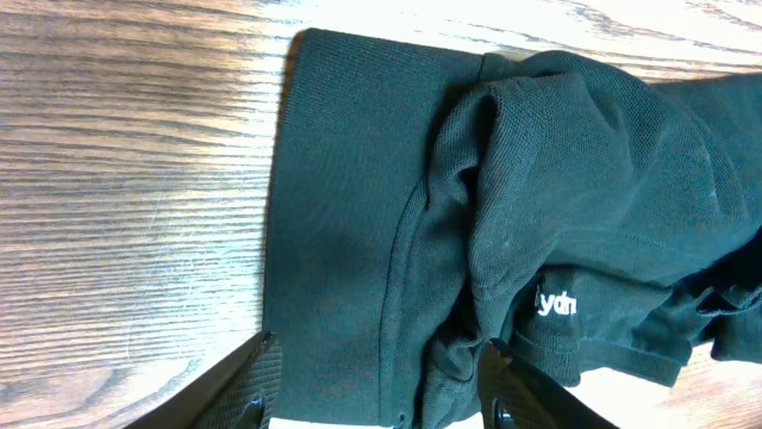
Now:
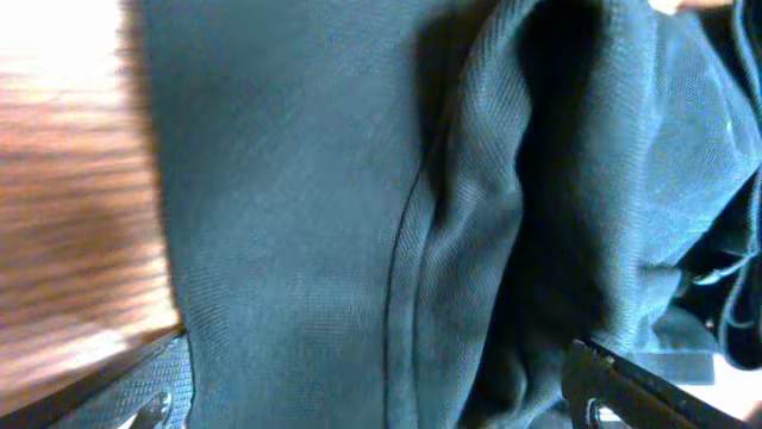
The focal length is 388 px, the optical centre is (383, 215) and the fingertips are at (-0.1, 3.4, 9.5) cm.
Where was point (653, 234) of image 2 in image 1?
[643, 257]
